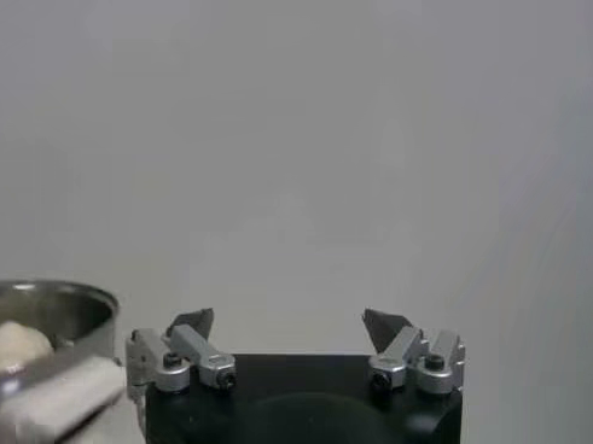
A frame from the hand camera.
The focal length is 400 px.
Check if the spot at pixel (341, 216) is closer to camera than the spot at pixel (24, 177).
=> yes
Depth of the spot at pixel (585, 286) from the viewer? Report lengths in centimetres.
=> 46.0 centimetres
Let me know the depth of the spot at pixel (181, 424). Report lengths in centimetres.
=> 12.4 centimetres
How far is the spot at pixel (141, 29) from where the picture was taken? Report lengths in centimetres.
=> 58.2 centimetres
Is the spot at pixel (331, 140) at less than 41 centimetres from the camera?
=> no
